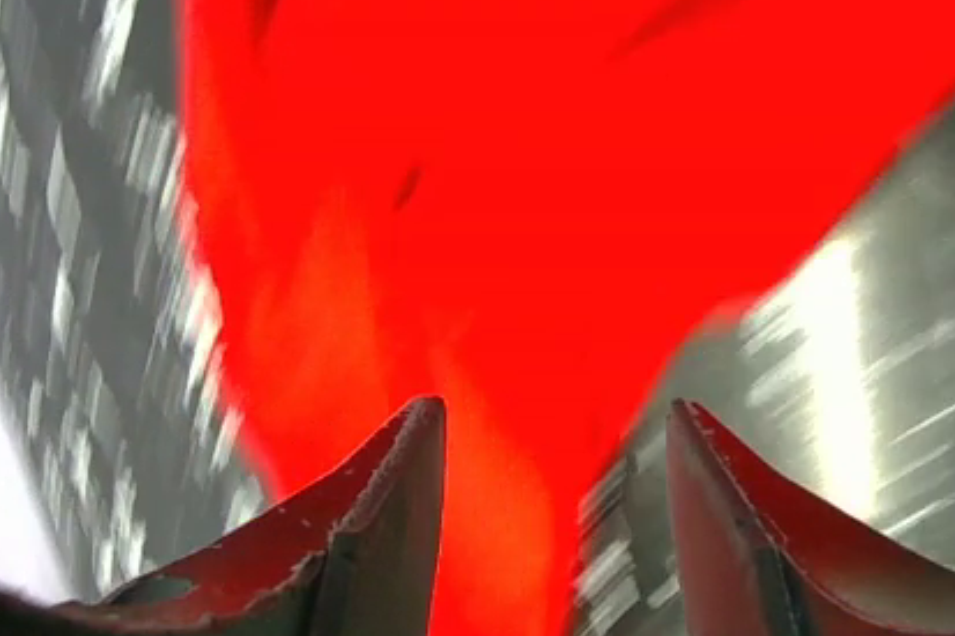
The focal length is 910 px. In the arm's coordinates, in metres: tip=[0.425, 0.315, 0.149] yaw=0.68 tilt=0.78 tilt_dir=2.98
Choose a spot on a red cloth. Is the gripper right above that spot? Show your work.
Red cloth: pixel (532, 100)
Spot straight below the gripper: (805, 258)
Error right in the image ≈ -0.077 m
Error up in the image ≈ 0.039 m
Image right, in the arm's axes = (cos(yaw), sin(yaw)) = (cos(0.68), sin(0.68)) = (0.778, 0.629)
Image up, in the arm's axes = (-sin(yaw), cos(yaw)) = (-0.629, 0.778)
Move = error right × image right + error up × image up = -0.077 × (0.778, 0.629) + 0.039 × (-0.629, 0.778) = (-0.084, -0.018) m
Goal = tip + move = (0.425, 0.315) + (-0.084, -0.018) = (0.341, 0.297) m
Distance to move = √((-0.084)² + (-0.018)²) = 0.086 m
Lined up (within 0.02 m)? 0.086 ≥ 0.02, so no
